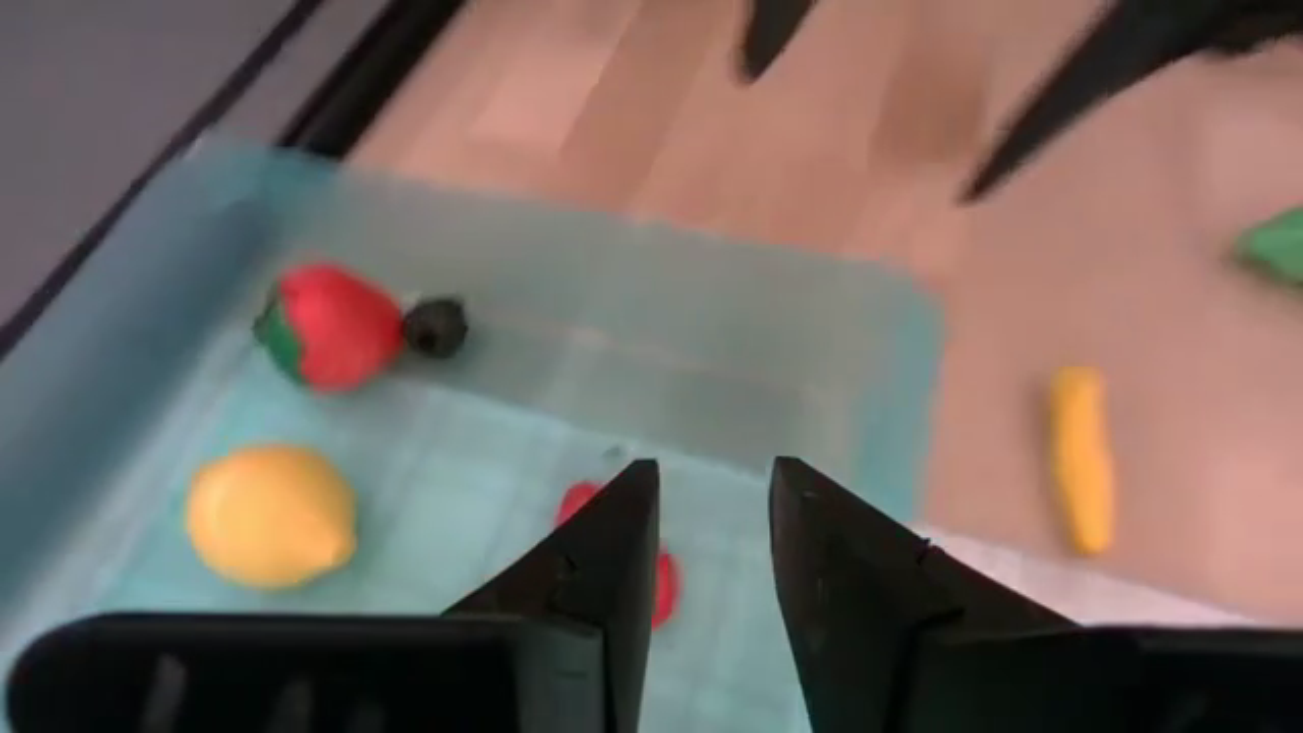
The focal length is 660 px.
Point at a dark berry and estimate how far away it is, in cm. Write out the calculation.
Pixel: (436, 326)
Opposite edges: (404, 327), (467, 327)
Apparent size = 467 − 404 = 63 px
Physical size ≈ 2.3 cm
Depth = focal length × physical size ÷ apparent size = 660 × 2.3 ÷ 63 = 24.1 cm
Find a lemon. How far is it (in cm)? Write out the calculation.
Pixel: (273, 505)
Opposite edges: (270, 444), (270, 587)
Apparent size = 587 − 444 = 143 px
Physical size ≈ 4.3 cm
Depth = focal length × physical size ÷ apparent size = 660 × 4.3 ÷ 143 = 19.8 cm
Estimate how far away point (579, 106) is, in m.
0.33
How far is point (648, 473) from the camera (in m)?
0.10
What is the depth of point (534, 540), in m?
0.23
